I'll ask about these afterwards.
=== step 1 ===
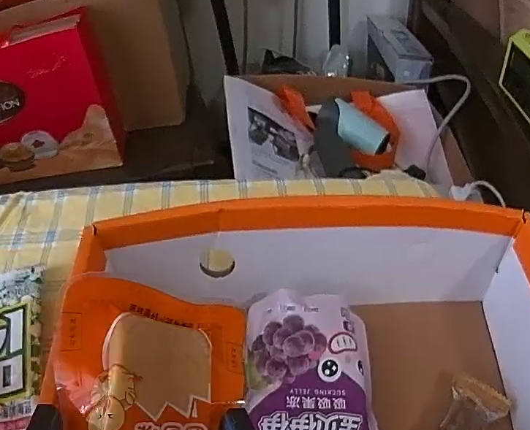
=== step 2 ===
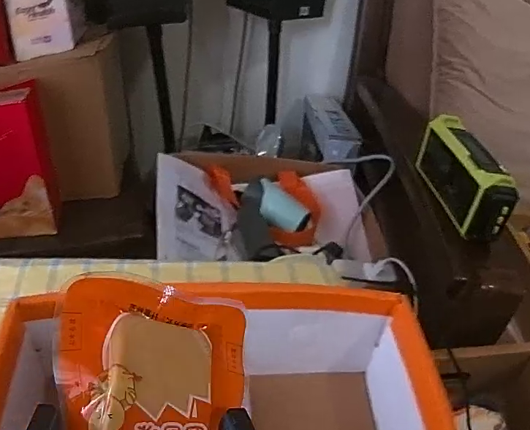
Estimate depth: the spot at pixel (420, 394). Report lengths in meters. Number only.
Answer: 0.233
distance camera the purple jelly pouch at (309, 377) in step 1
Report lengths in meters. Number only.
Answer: 0.212
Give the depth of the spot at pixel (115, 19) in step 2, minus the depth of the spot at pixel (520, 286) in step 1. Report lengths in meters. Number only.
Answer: 0.454
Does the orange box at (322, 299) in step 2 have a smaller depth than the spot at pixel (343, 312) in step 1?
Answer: No.
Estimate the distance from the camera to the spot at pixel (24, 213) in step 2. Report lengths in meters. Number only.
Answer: 0.619
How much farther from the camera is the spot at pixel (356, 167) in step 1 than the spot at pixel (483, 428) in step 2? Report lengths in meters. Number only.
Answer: 0.182
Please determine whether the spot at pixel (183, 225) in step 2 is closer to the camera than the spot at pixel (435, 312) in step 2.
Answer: No.
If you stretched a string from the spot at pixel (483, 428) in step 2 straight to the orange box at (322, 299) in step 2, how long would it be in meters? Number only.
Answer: 0.325
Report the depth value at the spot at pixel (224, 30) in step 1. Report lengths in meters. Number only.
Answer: 0.800
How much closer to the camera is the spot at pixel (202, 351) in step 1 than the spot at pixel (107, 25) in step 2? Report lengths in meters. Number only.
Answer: 0.562
